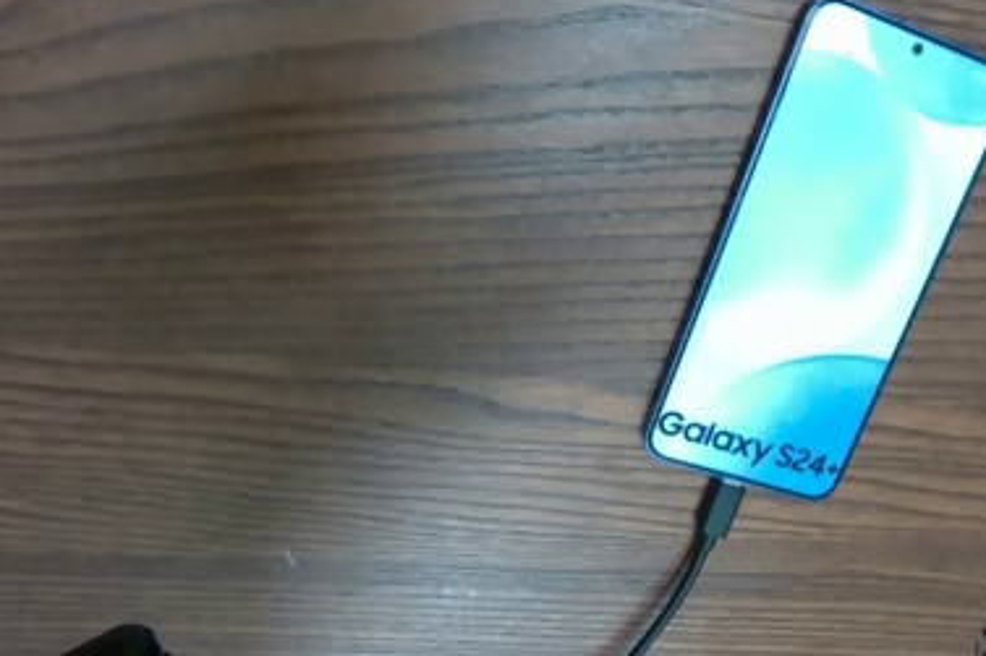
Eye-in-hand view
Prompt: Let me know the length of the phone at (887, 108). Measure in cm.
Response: Approximately 16.0 cm.

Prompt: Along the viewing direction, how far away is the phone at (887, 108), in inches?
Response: I'd say 10.8 in.

